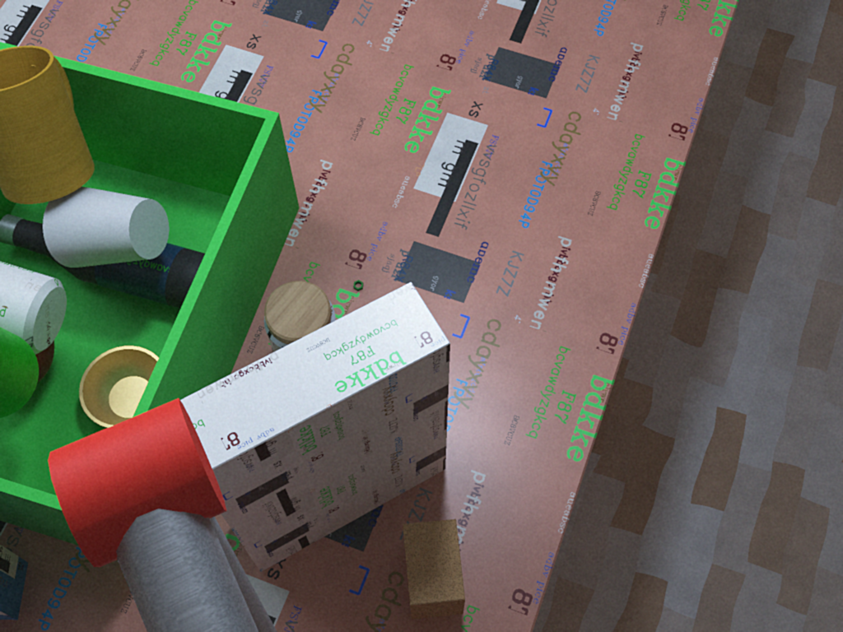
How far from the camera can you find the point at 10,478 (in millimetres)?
1022

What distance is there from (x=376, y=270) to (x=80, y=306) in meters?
0.304

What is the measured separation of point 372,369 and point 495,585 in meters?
0.327

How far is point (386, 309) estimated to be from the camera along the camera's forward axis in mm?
766

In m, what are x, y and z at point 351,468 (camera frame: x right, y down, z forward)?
(-0.056, 0.124, 0.873)

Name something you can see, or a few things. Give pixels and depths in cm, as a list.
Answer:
- box (328, 425): 76.3 cm
- bowl (116, 383): 105.7 cm

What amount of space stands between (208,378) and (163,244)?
13.2 cm

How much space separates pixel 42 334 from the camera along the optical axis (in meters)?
0.964

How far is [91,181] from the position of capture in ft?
3.811

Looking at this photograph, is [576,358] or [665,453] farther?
[665,453]

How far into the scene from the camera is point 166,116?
104.3 centimetres

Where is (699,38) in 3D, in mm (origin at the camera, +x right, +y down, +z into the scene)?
(319, -319, 1240)

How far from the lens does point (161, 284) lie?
105.0 cm

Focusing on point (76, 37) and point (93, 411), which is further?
point (76, 37)

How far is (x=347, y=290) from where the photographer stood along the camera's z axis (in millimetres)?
1106

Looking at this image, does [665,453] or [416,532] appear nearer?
[416,532]

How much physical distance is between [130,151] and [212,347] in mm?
270

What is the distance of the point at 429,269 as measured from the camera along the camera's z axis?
43.93 inches
